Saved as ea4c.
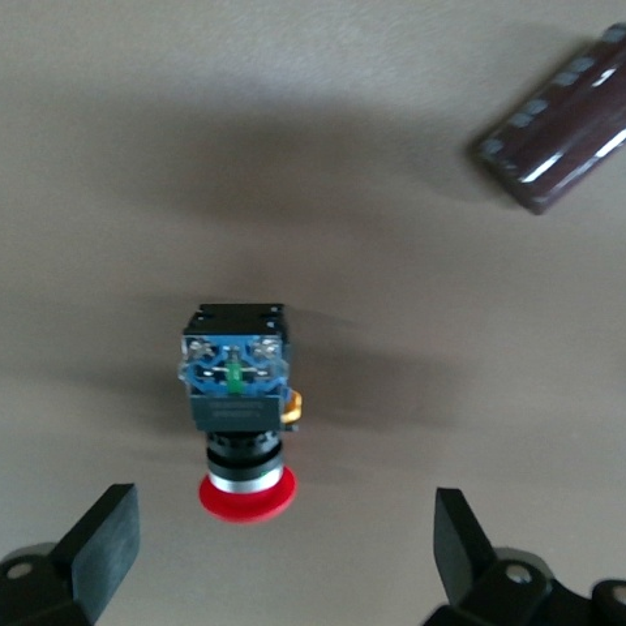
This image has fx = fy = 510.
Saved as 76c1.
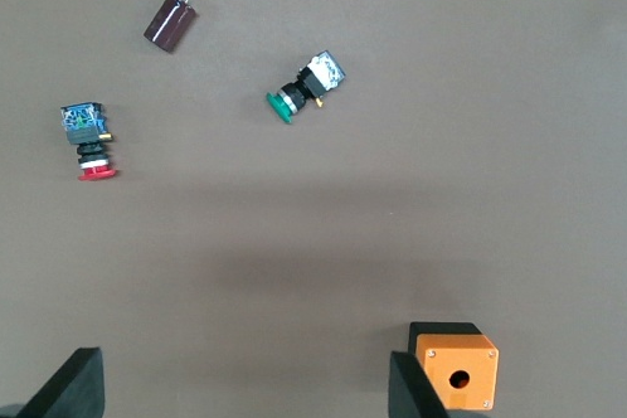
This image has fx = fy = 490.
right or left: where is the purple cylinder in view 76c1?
Left
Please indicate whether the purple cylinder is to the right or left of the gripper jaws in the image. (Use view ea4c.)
Right
